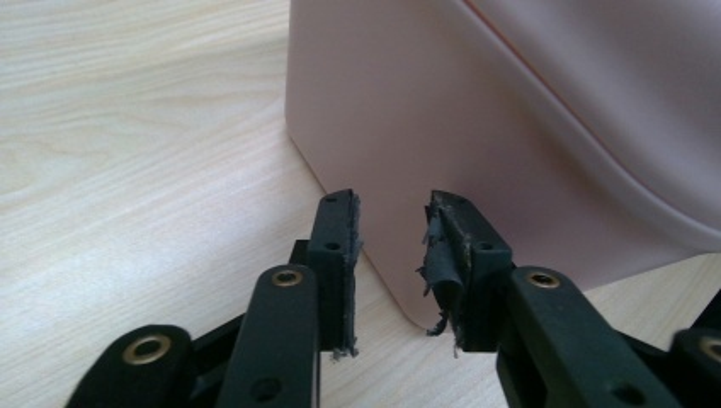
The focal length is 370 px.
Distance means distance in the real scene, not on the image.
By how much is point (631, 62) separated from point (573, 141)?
2.4 centimetres

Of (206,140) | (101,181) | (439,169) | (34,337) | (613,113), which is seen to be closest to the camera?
(613,113)

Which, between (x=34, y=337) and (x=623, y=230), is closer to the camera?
(x=623, y=230)

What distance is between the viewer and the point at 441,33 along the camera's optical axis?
8.0cm

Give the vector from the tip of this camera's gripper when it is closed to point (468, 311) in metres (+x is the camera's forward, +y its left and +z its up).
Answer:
(-0.034, -0.014, -0.016)

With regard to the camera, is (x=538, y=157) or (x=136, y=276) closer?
(x=538, y=157)

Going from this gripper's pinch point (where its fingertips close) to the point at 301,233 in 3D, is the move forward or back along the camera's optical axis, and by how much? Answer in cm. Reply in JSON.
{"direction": "forward", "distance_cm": 6.7}

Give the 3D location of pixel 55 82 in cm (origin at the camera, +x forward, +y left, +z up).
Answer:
(19.0, 15.9, 6.3)

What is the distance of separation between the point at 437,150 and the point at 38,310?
0.161m

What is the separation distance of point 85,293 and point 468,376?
16.6 centimetres

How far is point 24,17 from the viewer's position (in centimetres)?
20.5

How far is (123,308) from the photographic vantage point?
148mm

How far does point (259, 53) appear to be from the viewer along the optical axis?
232 mm

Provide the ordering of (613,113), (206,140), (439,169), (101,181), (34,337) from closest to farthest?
1. (613,113)
2. (439,169)
3. (34,337)
4. (101,181)
5. (206,140)

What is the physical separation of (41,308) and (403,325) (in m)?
0.147

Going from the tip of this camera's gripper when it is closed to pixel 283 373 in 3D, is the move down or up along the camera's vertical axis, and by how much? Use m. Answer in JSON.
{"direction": "down", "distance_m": 0.017}

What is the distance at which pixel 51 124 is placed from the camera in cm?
17.9

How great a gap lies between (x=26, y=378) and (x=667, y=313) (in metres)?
0.304

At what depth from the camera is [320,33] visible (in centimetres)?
12.6

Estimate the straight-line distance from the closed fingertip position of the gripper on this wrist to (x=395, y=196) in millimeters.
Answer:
23

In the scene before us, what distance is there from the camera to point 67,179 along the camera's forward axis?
0.551 ft

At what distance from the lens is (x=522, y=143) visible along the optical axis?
75 millimetres

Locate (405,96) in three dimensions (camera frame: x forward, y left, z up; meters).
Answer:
(0.096, -0.012, 0.028)

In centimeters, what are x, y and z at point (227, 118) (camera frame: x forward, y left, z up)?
(20.3, 7.4, 4.7)

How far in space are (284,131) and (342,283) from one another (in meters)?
0.146

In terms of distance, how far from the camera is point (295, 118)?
18.6 cm
